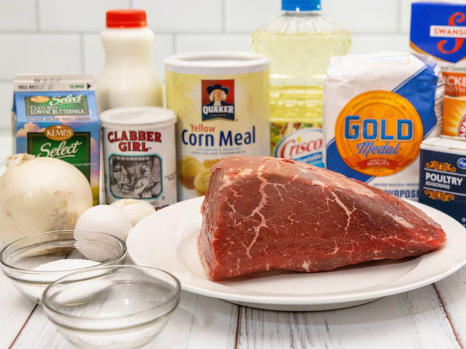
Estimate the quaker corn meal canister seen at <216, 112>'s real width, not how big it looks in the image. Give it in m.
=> The quaker corn meal canister seen at <216, 112>: about 0.098 m.
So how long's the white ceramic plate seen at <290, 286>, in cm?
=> Estimated 24.8 cm.
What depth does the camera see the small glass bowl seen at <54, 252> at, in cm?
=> 77.7 cm.
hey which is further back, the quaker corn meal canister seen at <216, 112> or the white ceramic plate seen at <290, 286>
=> The quaker corn meal canister is the more distant one.
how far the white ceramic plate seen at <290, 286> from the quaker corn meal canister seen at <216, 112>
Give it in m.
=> 0.228 m or so.
